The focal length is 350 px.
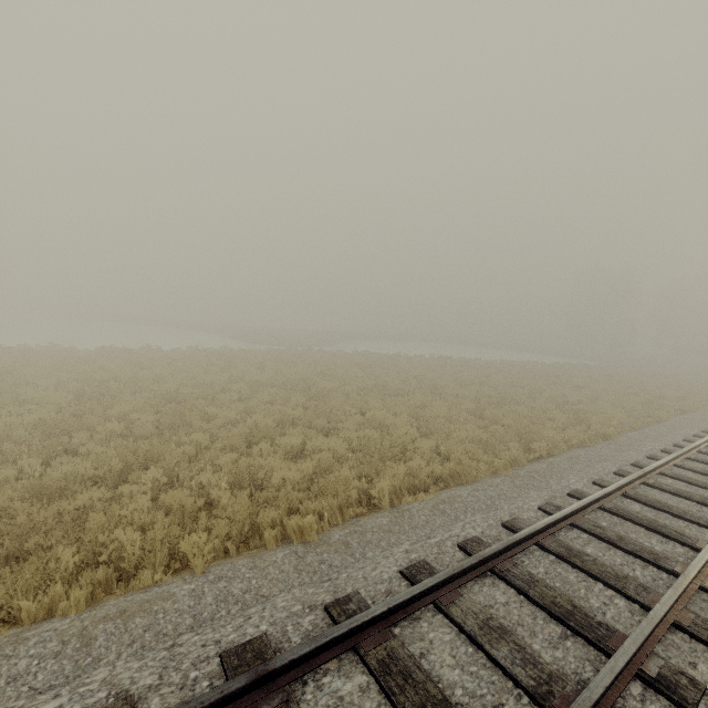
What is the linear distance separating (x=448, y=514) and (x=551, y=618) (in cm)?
229

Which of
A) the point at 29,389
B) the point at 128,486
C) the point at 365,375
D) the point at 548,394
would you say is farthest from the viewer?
the point at 365,375

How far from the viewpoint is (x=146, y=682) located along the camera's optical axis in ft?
9.69

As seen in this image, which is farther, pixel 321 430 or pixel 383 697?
pixel 321 430

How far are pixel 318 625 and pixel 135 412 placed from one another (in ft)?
31.2

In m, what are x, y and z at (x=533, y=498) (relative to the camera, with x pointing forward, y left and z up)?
(6.70, -3.40, -2.73)

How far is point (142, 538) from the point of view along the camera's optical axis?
518 cm

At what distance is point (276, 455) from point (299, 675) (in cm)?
529

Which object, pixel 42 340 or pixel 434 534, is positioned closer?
pixel 434 534

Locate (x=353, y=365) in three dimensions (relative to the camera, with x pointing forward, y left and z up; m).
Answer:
(23.06, 0.04, -0.76)

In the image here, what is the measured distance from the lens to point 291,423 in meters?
11.8

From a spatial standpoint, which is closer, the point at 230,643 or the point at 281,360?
the point at 230,643

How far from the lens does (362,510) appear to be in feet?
21.3

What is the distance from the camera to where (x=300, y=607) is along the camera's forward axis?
3.80 metres

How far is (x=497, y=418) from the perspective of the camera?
1273 centimetres

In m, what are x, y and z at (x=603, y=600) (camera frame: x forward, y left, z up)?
(4.25, -2.99, -2.95)

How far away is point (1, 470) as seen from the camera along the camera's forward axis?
699 cm

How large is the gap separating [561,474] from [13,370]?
1984 cm

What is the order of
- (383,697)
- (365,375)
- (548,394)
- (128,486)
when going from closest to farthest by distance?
(383,697) → (128,486) → (548,394) → (365,375)

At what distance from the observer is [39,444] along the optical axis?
25.7 ft

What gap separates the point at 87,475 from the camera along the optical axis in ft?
22.3
